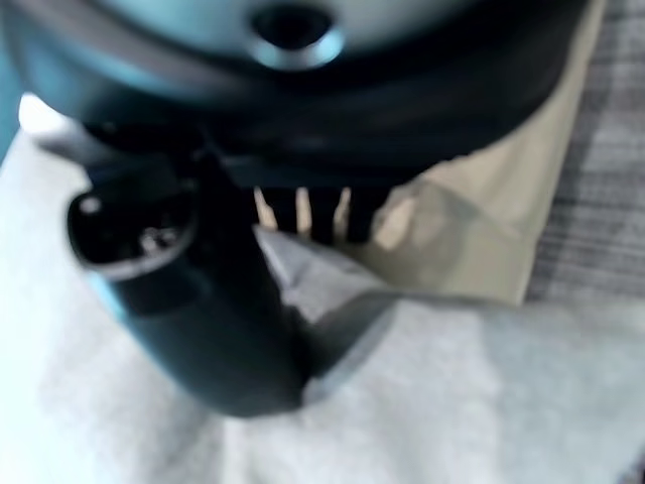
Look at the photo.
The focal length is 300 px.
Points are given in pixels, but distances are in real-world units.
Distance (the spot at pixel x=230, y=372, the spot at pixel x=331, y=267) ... 6 cm
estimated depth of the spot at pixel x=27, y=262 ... 16 cm
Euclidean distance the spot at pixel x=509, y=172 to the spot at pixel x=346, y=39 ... 15 cm
